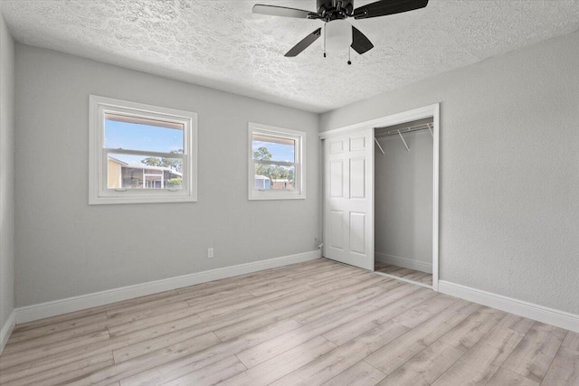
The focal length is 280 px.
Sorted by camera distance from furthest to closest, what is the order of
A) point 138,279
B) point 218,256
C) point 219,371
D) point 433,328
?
point 218,256 → point 138,279 → point 433,328 → point 219,371

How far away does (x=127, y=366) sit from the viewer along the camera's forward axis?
1.95 metres

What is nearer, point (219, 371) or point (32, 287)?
point (219, 371)

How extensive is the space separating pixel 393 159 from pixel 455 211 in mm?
1664

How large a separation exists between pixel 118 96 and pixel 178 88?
70 cm

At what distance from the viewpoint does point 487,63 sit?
2953mm

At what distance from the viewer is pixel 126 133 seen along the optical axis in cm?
321

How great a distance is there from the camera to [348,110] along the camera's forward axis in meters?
4.50

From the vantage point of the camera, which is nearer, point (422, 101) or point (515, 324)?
point (515, 324)

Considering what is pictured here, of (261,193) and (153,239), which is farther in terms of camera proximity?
(261,193)

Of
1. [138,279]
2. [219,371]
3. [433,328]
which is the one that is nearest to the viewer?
[219,371]

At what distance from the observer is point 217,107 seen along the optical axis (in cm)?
383

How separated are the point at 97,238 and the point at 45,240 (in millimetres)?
414

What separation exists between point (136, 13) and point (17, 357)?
277 centimetres

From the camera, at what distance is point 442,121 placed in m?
3.33

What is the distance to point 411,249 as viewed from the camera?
446 cm

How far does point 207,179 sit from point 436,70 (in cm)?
310

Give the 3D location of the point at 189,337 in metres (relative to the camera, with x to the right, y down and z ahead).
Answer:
(-0.84, 1.21, 2.33)

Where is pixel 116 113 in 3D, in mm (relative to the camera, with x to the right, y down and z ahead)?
(-1951, -897, 3133)

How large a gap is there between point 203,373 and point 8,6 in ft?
10.1

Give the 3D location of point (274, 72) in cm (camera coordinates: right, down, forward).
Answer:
(-18, -142, 328)

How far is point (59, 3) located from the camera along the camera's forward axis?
2100 mm

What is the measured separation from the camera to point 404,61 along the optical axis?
2.99 metres
